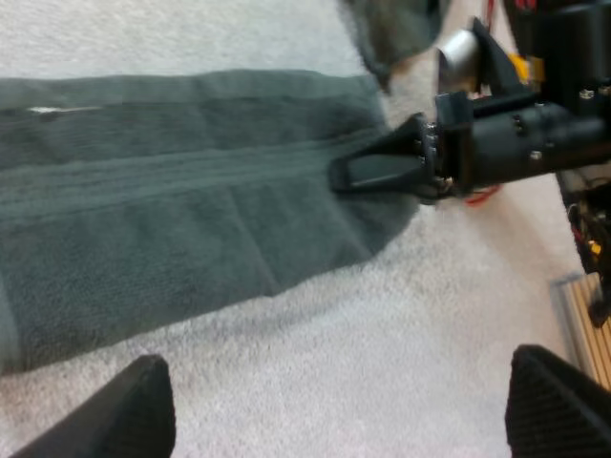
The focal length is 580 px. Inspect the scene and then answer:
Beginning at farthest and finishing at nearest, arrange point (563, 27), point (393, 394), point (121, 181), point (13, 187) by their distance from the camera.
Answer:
point (393, 394), point (563, 27), point (121, 181), point (13, 187)

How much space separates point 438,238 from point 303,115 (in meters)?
0.157

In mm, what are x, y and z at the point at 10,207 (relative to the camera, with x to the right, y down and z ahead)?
(-140, -15, 267)

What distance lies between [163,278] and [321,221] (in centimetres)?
12.4

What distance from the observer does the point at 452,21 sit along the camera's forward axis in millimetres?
586

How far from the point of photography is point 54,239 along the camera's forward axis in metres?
0.275

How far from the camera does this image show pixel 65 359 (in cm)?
26.5

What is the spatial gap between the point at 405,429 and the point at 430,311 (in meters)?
0.094

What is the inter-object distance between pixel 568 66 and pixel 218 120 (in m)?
0.216

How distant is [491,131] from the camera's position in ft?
1.198

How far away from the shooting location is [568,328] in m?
0.592

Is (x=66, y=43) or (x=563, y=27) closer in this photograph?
(x=66, y=43)

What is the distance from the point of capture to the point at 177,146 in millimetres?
335

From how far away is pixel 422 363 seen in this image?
0.429m

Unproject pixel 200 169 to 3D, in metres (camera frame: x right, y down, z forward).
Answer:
(-0.068, -0.041, 0.341)

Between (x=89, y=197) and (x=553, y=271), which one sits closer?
(x=89, y=197)

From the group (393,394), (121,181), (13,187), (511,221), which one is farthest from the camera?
(511,221)

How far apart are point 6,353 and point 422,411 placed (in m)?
0.277

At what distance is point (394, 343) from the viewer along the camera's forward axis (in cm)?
41.4

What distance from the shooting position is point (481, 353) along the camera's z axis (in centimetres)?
48.2

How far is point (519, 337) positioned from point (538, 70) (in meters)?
0.253

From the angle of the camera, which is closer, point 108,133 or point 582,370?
point 108,133

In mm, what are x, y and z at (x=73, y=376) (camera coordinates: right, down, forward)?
(-111, 62, 267)
